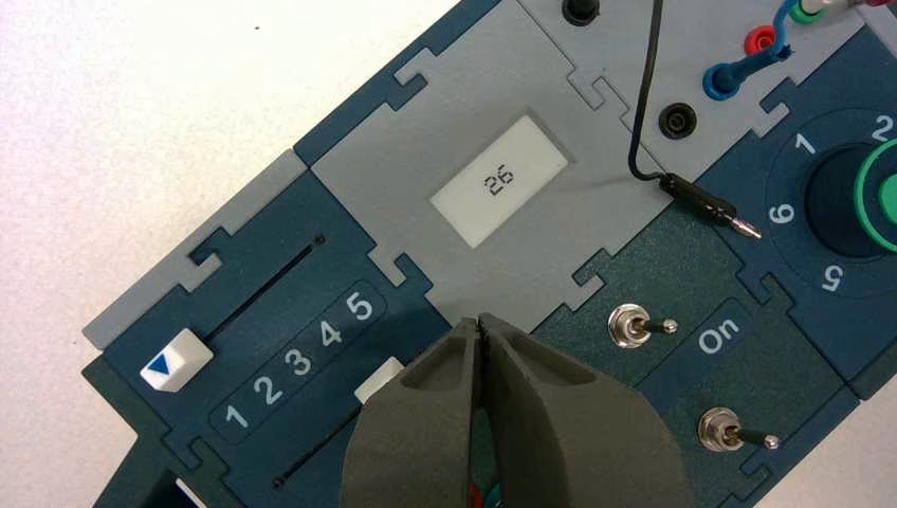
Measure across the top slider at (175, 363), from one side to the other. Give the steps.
Real span ≈ 1.4 cm
Opposite edges: (161, 349), (191, 378)
Apparent span = sqrt((191 - 161)^2 + (378 - 349)^2) = 42 px
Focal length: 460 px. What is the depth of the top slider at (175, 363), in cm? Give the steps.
Distance = focal length * real span / apparent span = 460 * 1.4 / 42 = 15.3 cm
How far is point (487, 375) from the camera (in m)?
0.129
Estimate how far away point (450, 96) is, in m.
0.169
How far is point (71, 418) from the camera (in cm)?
24.7
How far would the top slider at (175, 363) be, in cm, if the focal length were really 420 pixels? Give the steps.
Distance = focal length * real span / apparent span = 420 * 1.4 / 42 = 14.0 cm
